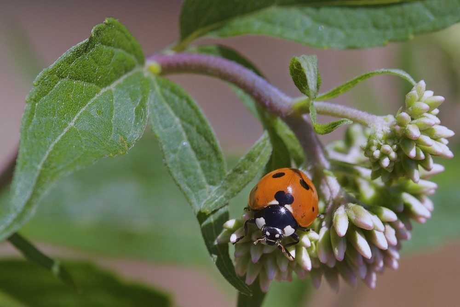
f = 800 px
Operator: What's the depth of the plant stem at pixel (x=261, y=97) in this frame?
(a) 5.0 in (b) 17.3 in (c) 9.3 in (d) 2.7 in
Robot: (d) 2.7 in
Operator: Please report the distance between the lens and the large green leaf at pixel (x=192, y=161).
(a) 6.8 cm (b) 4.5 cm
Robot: (a) 6.8 cm
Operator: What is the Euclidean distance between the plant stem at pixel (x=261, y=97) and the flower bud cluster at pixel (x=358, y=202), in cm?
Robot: 1.2 cm
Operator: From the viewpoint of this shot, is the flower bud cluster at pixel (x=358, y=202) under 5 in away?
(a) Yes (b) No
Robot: (a) Yes
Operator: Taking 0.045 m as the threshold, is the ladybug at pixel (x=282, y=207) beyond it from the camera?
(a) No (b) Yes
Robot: (b) Yes
